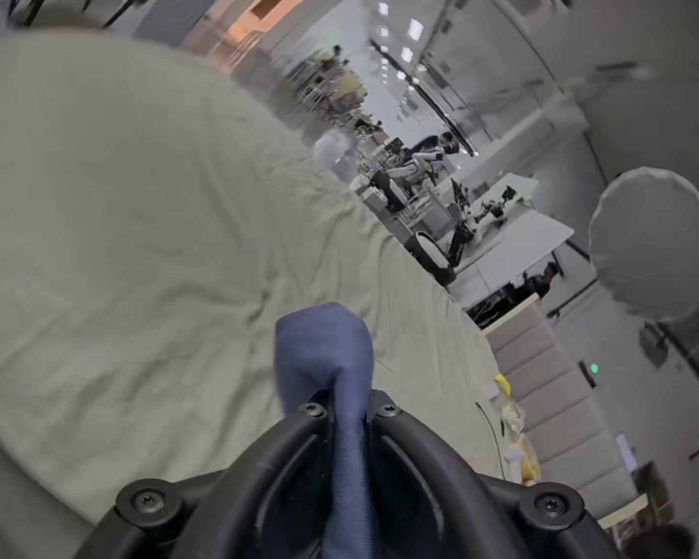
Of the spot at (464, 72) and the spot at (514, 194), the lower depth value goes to the spot at (514, 194).
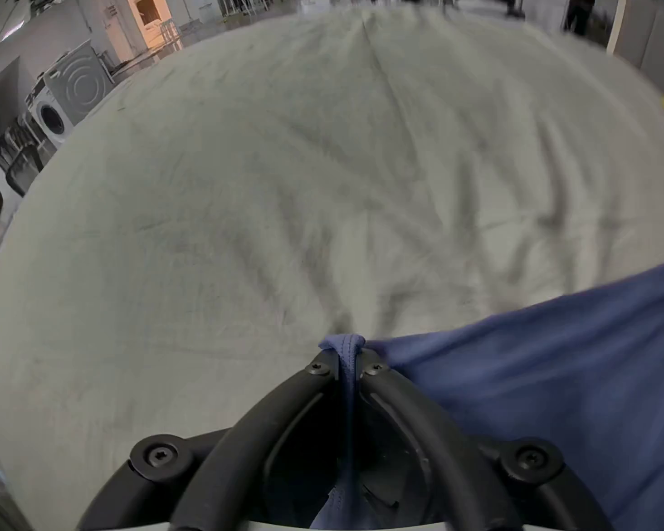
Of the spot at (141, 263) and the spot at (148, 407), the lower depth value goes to the spot at (148, 407).
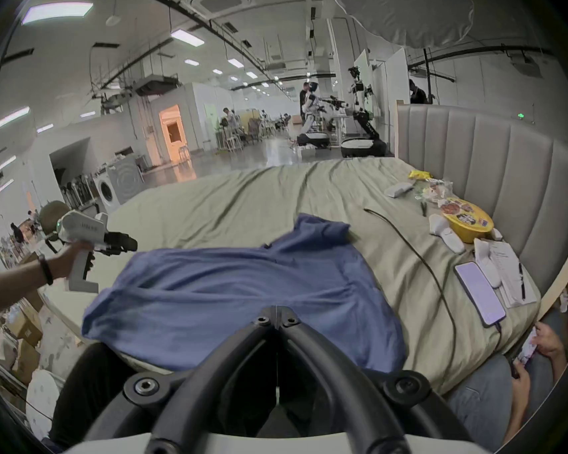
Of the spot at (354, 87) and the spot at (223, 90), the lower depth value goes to the spot at (354, 87).
